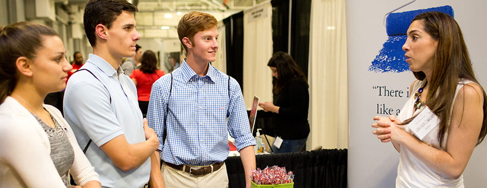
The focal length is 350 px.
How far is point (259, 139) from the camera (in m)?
3.617
